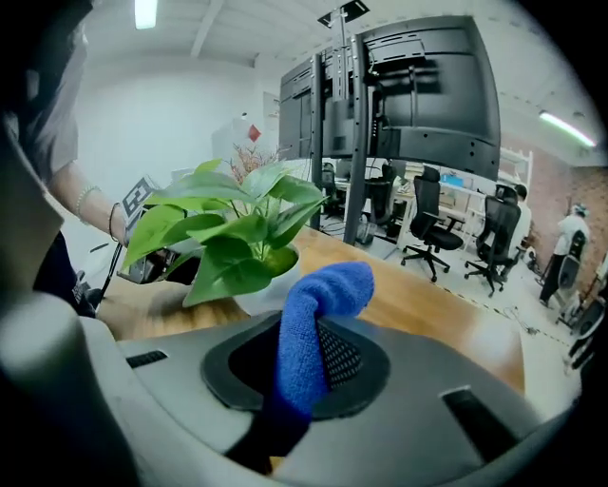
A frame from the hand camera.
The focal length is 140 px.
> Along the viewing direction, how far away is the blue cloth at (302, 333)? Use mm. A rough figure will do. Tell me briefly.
Depth: 82 millimetres.
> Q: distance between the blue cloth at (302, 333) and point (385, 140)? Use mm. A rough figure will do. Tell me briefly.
Best guess: 629 millimetres.
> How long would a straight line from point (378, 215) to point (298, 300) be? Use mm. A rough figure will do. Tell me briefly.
It's about 1675 millimetres.
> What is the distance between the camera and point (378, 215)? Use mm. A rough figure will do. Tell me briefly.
1489 millimetres, roughly.
